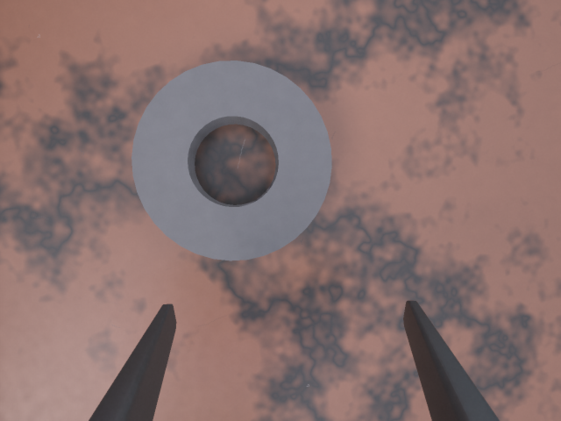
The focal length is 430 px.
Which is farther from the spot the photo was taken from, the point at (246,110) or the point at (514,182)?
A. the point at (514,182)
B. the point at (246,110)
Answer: A
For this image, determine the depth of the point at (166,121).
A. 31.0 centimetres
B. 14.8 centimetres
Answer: B
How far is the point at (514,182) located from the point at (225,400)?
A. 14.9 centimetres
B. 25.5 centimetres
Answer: A
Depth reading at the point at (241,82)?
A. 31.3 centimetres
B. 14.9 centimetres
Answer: B
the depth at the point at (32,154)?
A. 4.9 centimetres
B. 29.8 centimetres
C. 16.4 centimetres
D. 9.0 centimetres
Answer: C
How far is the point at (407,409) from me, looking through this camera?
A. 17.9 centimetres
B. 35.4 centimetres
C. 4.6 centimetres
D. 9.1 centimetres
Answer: A
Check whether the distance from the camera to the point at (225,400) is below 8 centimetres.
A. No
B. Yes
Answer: A
